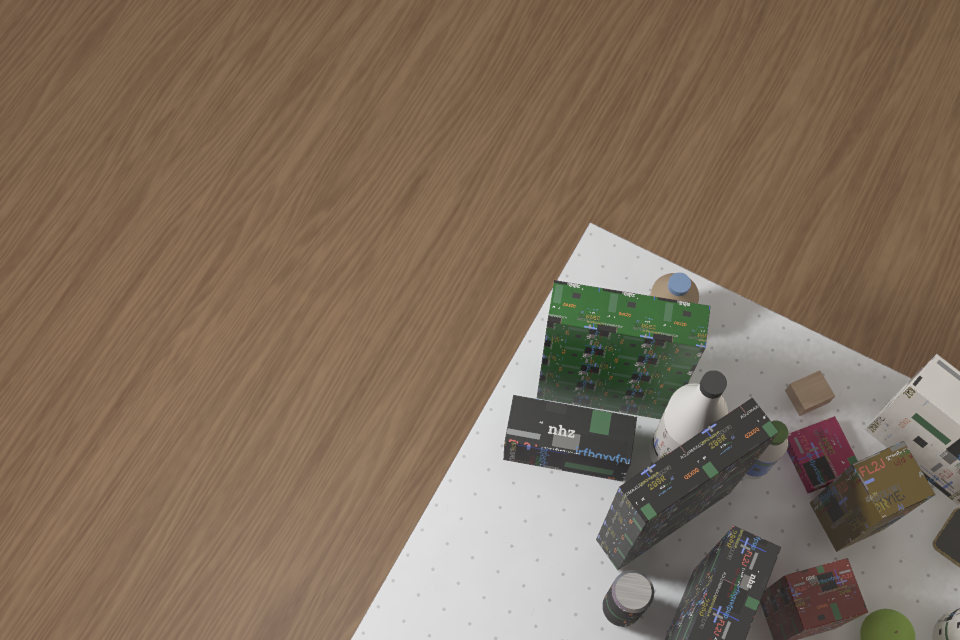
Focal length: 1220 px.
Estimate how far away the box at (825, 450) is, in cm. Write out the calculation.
Real size: about 8.5 cm
Edges: (794, 466), (847, 440)
Apparent size = sqrt((847 - 794)^2 + (466 - 440)^2) = 59 px
Distance from the camera = focal length * real size / apparent size = 1220 * 8.5 / 59 = 175.8 cm
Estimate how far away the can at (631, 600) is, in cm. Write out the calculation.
Real size: about 5.0 cm
Edges: (611, 587), (645, 610)
Apparent size = sqrt((645 - 611)^2 + (610 - 587)^2) = 41 px
Distance from the camera = focal length * real size / apparent size = 1220 * 5.0 / 41 = 148.8 cm
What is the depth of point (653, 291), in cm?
169.6
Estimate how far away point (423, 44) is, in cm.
298.6
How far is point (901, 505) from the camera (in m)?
1.48
